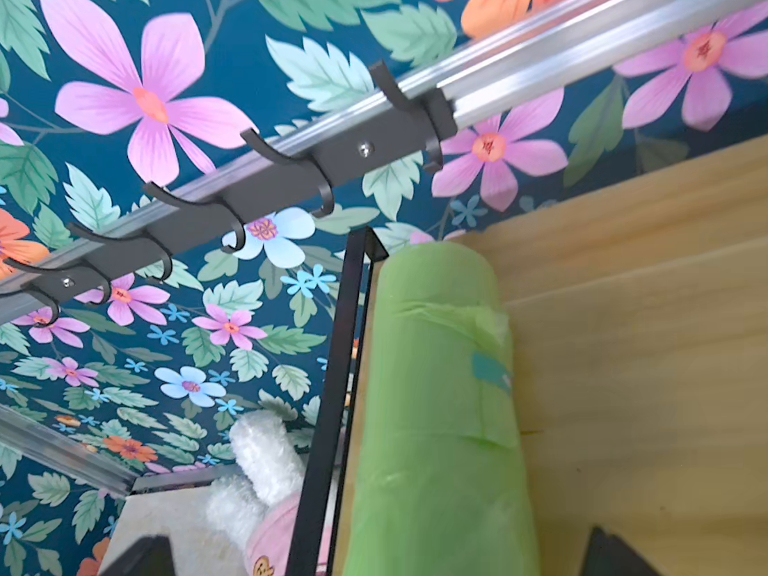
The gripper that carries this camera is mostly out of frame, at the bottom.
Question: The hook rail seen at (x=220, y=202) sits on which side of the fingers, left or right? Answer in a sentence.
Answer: Pretty sure it's left.

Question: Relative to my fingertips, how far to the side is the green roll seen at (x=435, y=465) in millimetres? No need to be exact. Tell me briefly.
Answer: Roughly 15 mm right.

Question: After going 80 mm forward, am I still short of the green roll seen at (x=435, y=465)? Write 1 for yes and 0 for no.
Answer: 0

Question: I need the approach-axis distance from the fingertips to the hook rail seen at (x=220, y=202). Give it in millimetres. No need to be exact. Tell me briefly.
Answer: Roughly 243 mm.

